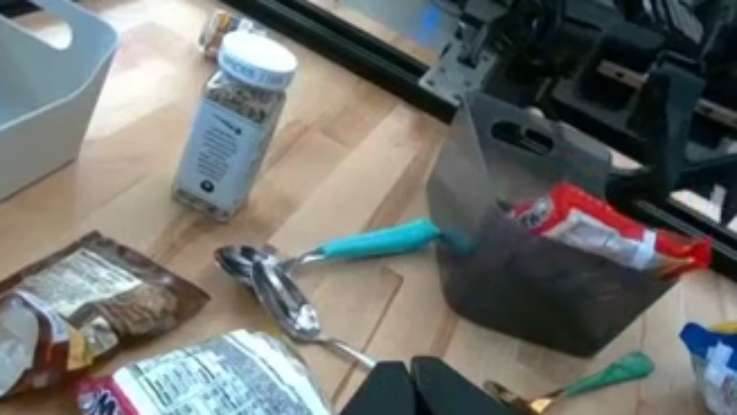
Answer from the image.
(1) Suppose the red-and-white packet seen at (x=569, y=217) is pushed on its left side, camera view. Does it slide toward the small bottle seen at (x=244, y=95)?
Solution: No
(2) If the red-and-white packet seen at (x=569, y=217) were turned to face away from the brown packet seen at (x=93, y=301), which way would it face in the image, right or left?
Solution: Right
(3) If crop_x is updated from the brown packet seen at (x=93, y=301)'s center x to the small bottle seen at (x=244, y=95)'s center x, does the crop move toward the left or right?
Solution: Right
(4) Plotting raw top-origin pixel (x, y) centers on a standard y-up chart, which point sits nearer the chart's top, the small bottle seen at (x=244, y=95) or the brown packet seen at (x=93, y=301)?
Solution: The brown packet
